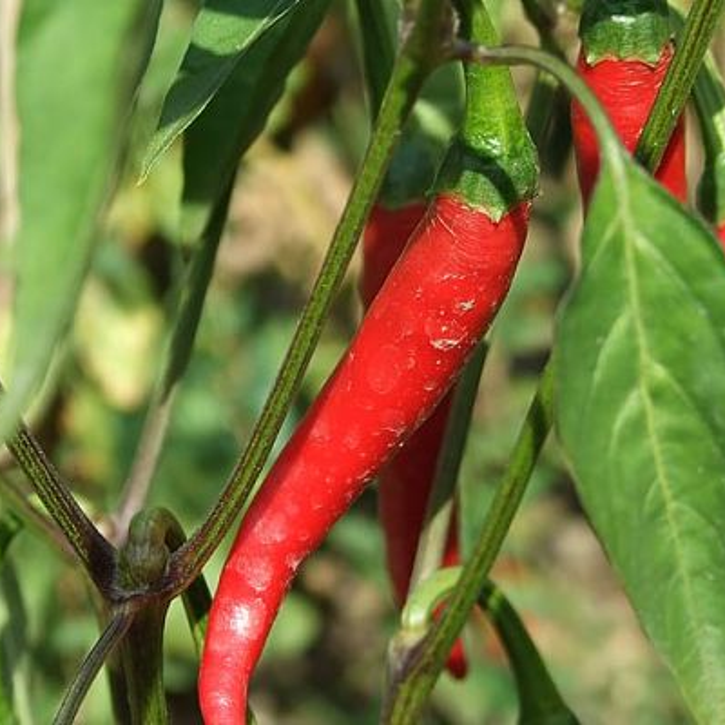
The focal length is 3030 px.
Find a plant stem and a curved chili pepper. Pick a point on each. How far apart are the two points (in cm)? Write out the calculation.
Plant stem: at (173, 367), depth ≈ 51.6 cm
Curved chili pepper: at (425, 439), depth ≈ 51.6 cm
Offset in the image plane ≈ 4.5 cm
Depth offset = 51.6 - 51.6 = 0.0 cm
Straight-line distance = sqrt(offset in the image plane^2 + depth offset^2) = sqrt(4.5^2 + 0.0^2) = 4.5 cm
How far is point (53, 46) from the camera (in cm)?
35.5
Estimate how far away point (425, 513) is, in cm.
52.1
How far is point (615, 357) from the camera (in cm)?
39.7
